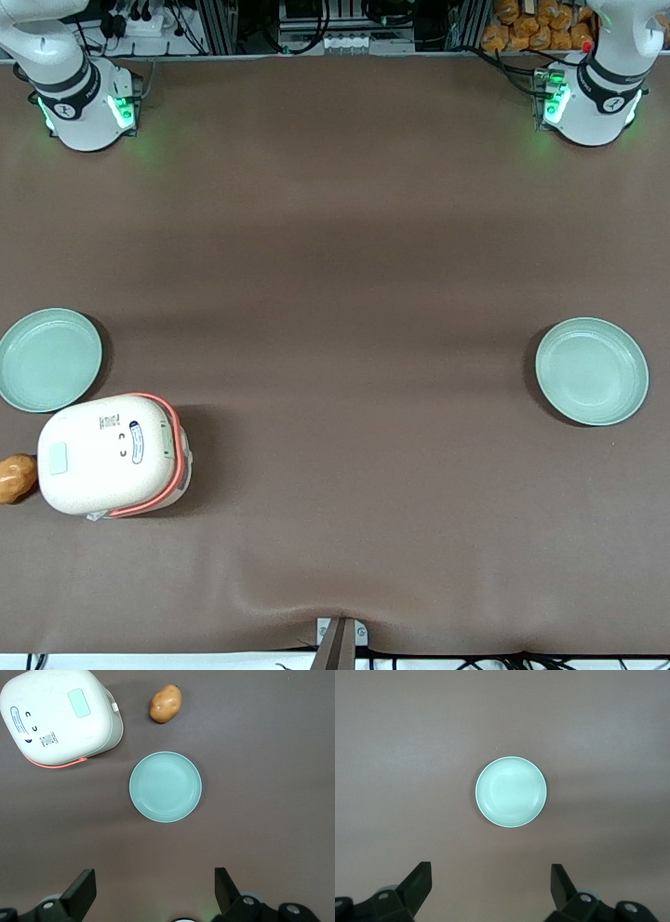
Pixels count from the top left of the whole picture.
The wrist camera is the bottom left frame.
### Is the distance from the camera to the rice cooker located at (60, 715) smaller than the distance from the camera to the pale green plate located at (166, 786)? (Y/N)
Y

### What is the range offset of the spot at pixel (295, 752) behind the brown potato located at (166, 704)? I need it in cm. Write numbers in words.
Eight centimetres

### Tell me how far into the scene the pale green rectangular button located at (80, 702) sits, measured from the camera. I need it in cm. Write numbers in words.
Thirty-five centimetres

### Judging by depth only, is the spot at pixel (280, 757) nearer to the viewer than the spot at pixel (292, 898)? (Y/N)
Y

### How far is the rice cooker located at (60, 715) away from the pale green plate located at (166, 786)? I need it in cm. Write numbers in words.
Thirty centimetres

### Please tell me the depth of the spot at pixel (3, 749) as seen from the camera. I need it in cm. Write numbers in words.
Fifty-five centimetres

### how far away is the spot at pixel (13, 858) from the camera in this shot
I need it in cm. Write numbers in words.
Sixty-three centimetres

### Tell me how far into the scene the spot at pixel (207, 755) sits, measured from the camera. I need it in cm. Write numbers in words.
Fifty-six centimetres

